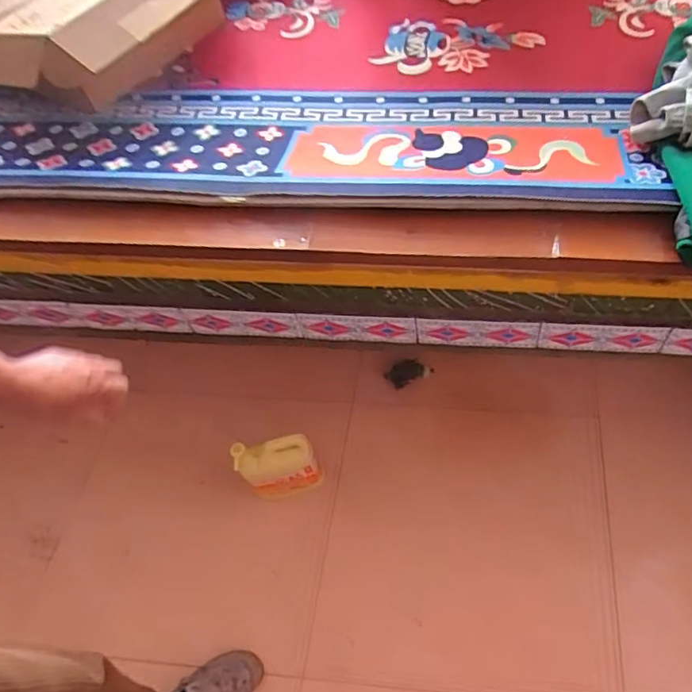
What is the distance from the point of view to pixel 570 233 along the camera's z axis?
704 millimetres

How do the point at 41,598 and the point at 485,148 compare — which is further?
the point at 41,598

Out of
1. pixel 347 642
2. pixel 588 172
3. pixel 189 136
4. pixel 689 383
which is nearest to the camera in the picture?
pixel 588 172

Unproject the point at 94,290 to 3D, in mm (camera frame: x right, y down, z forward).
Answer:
(-408, -90, 998)

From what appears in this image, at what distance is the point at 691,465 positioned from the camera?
1186mm

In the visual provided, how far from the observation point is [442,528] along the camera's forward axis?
1202mm

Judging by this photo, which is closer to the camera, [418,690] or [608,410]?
[418,690]

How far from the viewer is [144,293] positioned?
97.4cm

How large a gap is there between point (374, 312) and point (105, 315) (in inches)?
18.68

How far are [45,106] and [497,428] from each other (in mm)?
1101

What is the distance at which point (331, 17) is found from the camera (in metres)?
1.15

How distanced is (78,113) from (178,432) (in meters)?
0.70

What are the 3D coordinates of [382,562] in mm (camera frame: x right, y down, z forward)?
(90, 473, 1178)

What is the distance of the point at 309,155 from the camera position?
89.1 cm

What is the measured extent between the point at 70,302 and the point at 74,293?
21 millimetres

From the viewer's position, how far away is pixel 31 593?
1256 mm

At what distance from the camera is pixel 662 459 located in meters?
1.21

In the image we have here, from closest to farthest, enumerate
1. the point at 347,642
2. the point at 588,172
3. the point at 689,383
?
the point at 588,172, the point at 347,642, the point at 689,383

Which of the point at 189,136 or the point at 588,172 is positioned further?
the point at 189,136

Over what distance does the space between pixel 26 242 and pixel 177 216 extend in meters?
0.23

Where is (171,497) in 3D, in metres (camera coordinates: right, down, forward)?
(-0.393, 0.360, 1.345)

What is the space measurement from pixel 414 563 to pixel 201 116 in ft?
3.15

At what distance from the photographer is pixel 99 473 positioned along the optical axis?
1409 millimetres
